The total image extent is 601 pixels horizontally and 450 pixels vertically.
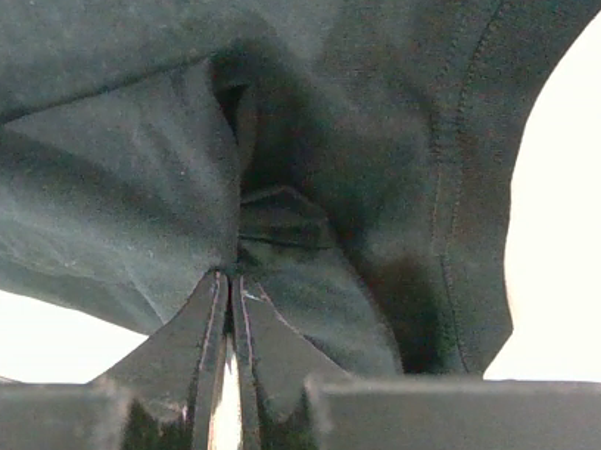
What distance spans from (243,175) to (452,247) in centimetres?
7.7

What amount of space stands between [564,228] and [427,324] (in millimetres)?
64

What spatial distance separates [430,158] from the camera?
185 millimetres

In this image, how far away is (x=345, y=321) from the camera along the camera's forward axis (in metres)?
0.214

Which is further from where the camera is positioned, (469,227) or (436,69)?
(469,227)

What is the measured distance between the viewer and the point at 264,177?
0.207 meters

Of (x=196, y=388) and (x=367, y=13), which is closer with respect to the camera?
(x=196, y=388)

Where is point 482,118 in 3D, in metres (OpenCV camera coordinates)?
(0.053, -0.031, 0.176)

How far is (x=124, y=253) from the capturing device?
219mm

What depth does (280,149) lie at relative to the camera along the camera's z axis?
201 millimetres

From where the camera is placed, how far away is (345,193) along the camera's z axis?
20.4 cm

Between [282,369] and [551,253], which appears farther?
[551,253]

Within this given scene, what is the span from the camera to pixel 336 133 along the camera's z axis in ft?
0.619

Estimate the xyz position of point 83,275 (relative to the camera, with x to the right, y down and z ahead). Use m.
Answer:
(-0.107, 0.025, 0.278)

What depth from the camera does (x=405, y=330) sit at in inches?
9.37

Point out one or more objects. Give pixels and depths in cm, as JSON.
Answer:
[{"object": "stitched hem", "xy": [464, 158], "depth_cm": 18.4}]

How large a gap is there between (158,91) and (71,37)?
1.60 inches

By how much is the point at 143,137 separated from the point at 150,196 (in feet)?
0.069
